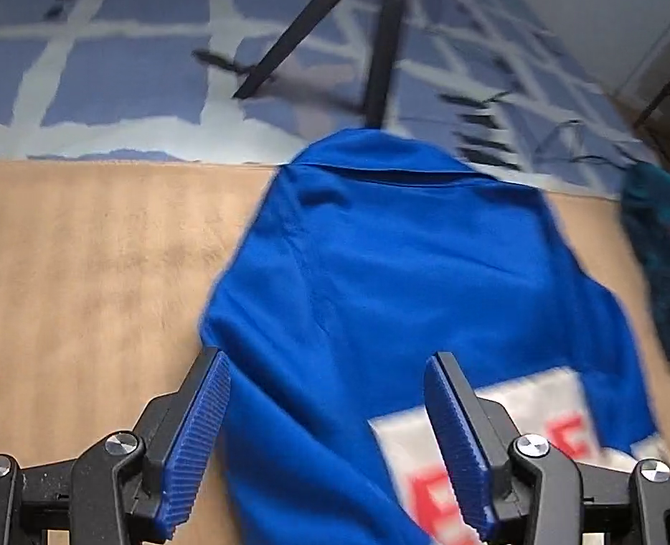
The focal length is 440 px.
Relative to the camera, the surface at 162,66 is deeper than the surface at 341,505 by 15.0 cm.
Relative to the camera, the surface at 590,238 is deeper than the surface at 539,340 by 9.4 cm.
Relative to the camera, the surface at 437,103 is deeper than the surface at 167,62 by 9.9 cm.
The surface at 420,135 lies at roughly 36.1 cm from the camera.
